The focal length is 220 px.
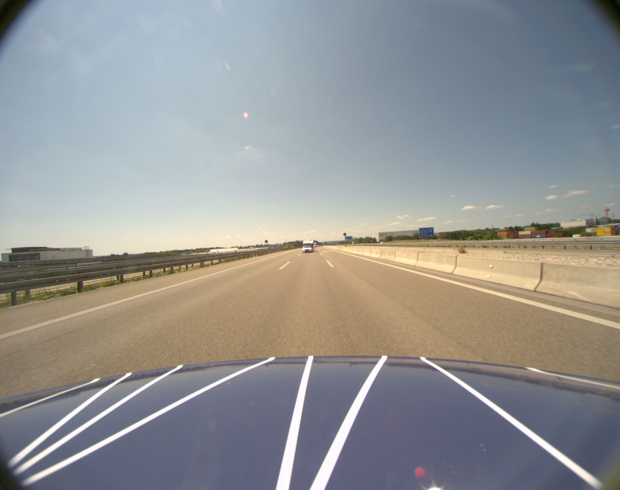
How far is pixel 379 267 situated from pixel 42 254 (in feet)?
382

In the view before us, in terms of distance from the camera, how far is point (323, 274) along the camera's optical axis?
11933 mm

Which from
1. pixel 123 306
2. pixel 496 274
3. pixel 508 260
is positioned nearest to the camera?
pixel 123 306

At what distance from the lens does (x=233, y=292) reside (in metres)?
8.11

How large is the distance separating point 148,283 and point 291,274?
7.22 m

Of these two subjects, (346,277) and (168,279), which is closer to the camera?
(346,277)

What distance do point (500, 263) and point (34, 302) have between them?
16636mm

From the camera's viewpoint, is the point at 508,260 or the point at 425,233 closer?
the point at 508,260

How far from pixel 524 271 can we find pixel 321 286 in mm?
6275

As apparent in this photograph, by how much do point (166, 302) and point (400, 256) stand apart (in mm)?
13985

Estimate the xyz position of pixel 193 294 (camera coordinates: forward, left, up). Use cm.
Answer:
(792, 427, -171)

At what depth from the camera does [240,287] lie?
8.88 meters

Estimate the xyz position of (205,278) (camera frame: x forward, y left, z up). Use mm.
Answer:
(12141, 5908, -1714)

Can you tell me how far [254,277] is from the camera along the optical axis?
11655 mm

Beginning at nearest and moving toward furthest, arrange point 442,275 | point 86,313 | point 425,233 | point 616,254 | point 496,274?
point 86,313 → point 496,274 → point 442,275 → point 616,254 → point 425,233

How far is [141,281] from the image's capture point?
11920mm

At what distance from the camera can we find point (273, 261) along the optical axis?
22650 millimetres

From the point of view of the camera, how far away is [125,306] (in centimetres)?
664

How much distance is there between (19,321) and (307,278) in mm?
8760

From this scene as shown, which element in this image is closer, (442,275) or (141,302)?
(141,302)

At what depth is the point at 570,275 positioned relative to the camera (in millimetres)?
5211

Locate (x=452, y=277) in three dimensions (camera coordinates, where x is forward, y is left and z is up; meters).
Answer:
(9.33, -6.07, -1.30)

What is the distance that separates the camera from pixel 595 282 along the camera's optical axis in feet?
15.6
